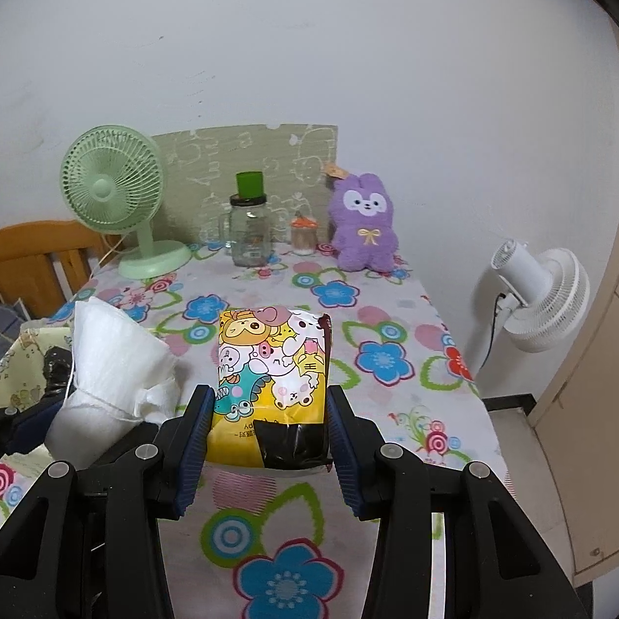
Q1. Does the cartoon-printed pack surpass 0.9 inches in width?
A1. yes

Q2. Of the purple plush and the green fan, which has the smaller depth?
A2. green fan

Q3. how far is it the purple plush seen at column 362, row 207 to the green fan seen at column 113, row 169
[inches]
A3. 18.5

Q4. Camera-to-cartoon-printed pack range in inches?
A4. 4.8

